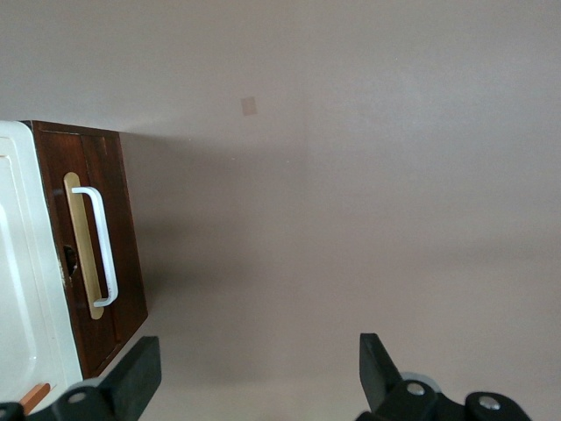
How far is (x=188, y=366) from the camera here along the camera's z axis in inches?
26.67

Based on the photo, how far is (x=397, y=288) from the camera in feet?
2.12

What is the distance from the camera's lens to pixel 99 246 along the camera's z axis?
1.600 ft

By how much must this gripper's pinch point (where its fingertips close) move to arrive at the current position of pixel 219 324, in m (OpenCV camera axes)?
(-0.112, 0.161, 0.497)

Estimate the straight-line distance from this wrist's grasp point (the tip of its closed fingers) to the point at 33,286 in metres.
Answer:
0.34

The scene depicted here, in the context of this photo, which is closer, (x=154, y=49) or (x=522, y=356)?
(x=154, y=49)

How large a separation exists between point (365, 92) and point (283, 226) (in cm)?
27.4

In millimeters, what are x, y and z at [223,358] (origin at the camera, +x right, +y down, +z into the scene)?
(-118, 284, 674)

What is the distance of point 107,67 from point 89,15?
84 mm

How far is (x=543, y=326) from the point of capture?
66.3cm

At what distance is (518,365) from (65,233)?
32.96 inches

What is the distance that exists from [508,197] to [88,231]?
697mm

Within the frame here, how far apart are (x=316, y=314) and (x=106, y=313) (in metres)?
0.36

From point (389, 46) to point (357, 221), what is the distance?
301 mm

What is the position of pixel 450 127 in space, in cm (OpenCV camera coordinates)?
(29.2, -15.3, 59.1)

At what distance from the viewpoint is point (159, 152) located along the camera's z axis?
0.60m

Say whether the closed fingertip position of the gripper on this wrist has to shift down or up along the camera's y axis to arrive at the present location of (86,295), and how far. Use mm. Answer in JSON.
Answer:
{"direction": "down", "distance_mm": 57}

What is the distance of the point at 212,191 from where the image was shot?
0.61 meters

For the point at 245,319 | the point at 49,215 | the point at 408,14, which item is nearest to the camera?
the point at 49,215

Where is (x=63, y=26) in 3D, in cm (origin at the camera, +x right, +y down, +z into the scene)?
(-36.4, -31.2, 56.0)

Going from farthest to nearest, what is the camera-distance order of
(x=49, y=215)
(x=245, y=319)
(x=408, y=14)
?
(x=245, y=319)
(x=408, y=14)
(x=49, y=215)

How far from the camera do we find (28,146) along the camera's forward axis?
0.38m

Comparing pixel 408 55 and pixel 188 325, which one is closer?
pixel 408 55

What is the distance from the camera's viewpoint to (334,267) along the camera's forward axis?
63.9 centimetres

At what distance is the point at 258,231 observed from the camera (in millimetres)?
626

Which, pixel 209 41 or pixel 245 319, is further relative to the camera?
pixel 245 319

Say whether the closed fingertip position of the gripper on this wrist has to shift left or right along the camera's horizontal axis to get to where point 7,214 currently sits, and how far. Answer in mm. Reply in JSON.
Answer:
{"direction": "left", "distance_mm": 273}
